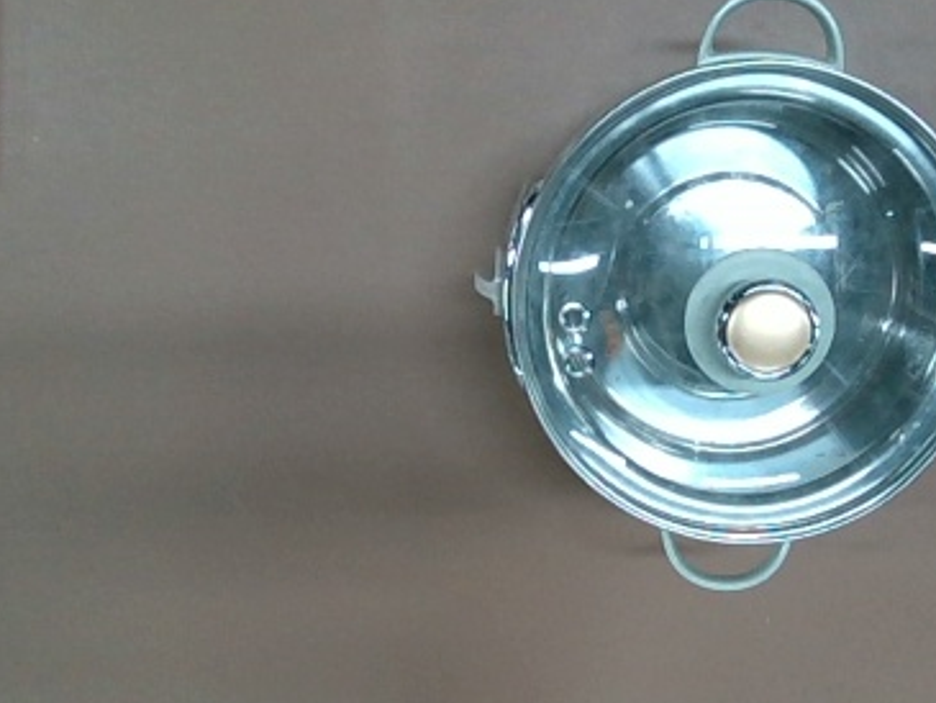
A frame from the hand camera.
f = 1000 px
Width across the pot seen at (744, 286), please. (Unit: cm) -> 24.4 cm.
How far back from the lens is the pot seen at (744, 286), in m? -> 0.453 m.
